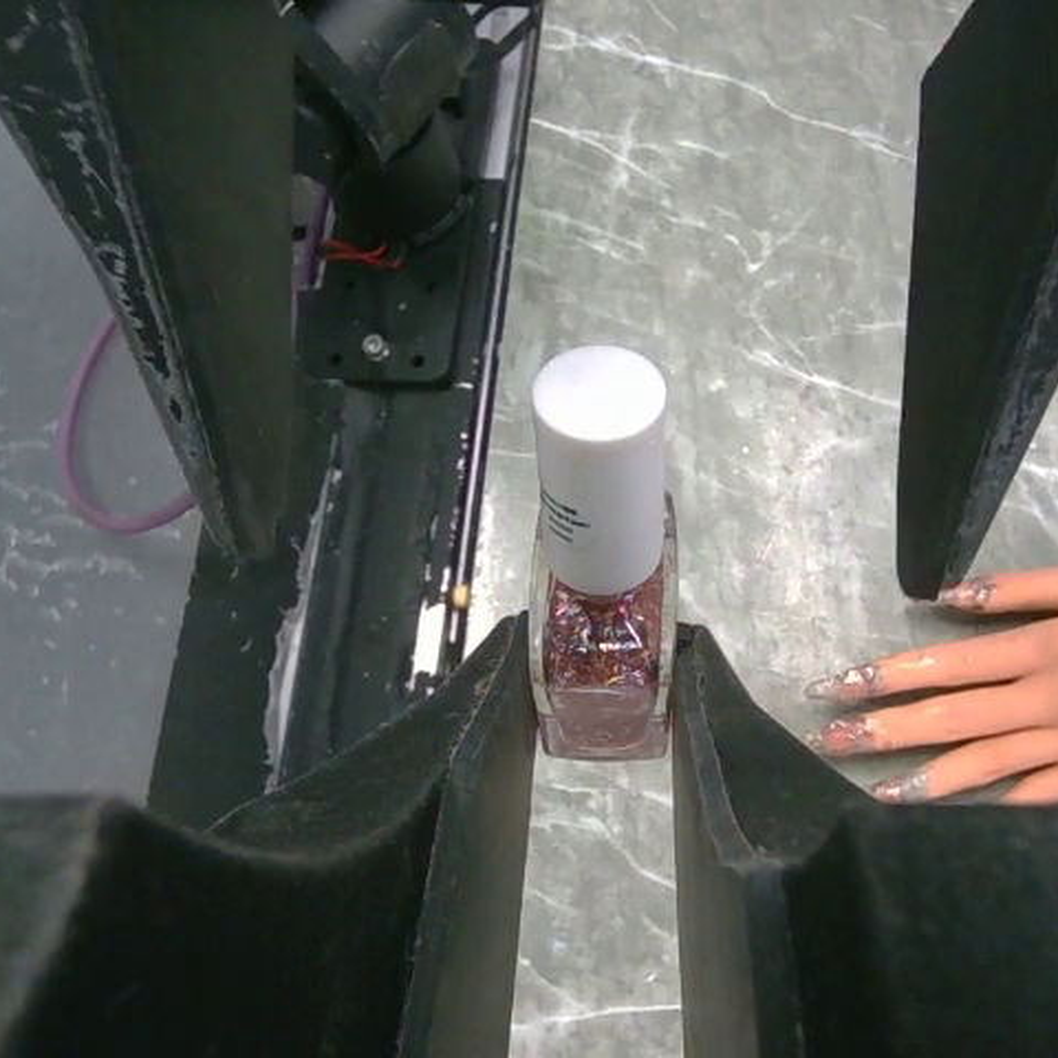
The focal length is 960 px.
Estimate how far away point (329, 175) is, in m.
0.392
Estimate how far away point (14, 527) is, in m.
0.444
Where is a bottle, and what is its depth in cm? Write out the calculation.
Pixel: (602, 594)
Edges: (536, 553), (675, 553)
Span in pixels = 675 - 536 = 139 px
Physical span ≈ 1.9 cm
Distance from the camera = focal length * physical span / span in pixels = 960 * 1.9 / 139 = 13.1 cm
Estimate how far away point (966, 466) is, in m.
0.112
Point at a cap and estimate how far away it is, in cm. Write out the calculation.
Pixel: (596, 384)
Edges: (538, 470), (664, 470)
Span in pixels = 664 - 538 = 126 px
Physical span ≈ 1.5 cm
Distance from the camera = focal length * physical span / span in pixels = 960 * 1.5 / 126 = 11.4 cm
